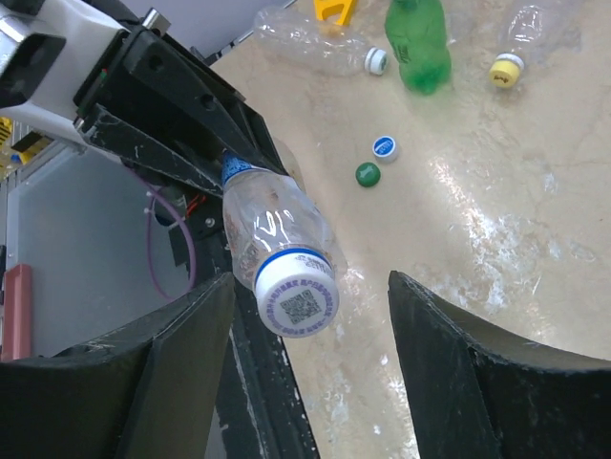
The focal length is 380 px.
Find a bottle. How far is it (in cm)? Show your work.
Pixel: (326, 47)
Opposite edges: (311, 68), (327, 23)
Size in the image = sqrt((327 - 311)^2 + (68 - 23)^2) = 48 px
Real size ≈ 6.6 cm
Depth = focal length * real size / size in the image = 380 * 6.6 / 48 = 52.2 cm
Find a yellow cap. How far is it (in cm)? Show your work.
Pixel: (506, 72)
Opposite edges: (491, 67), (517, 80)
Size in the image = sqrt((517 - 491)^2 + (80 - 67)^2) = 29 px
Real size ≈ 3.0 cm
Depth = focal length * real size / size in the image = 380 * 3.0 / 29 = 39.3 cm
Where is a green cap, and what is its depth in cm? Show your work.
Pixel: (368, 174)
Opposite edges: (362, 163), (373, 185)
Size in the image = sqrt((373 - 362)^2 + (185 - 163)^2) = 25 px
Real size ≈ 3.0 cm
Depth = focal length * real size / size in the image = 380 * 3.0 / 25 = 45.6 cm
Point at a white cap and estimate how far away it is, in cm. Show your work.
Pixel: (296, 289)
Opposite edges: (285, 251), (307, 336)
Size in the image = sqrt((307 - 285)^2 + (336 - 251)^2) = 88 px
Real size ≈ 3.2 cm
Depth = focal length * real size / size in the image = 380 * 3.2 / 88 = 13.8 cm
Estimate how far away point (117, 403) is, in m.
0.063
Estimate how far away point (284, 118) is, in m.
0.563
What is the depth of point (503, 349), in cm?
7.3
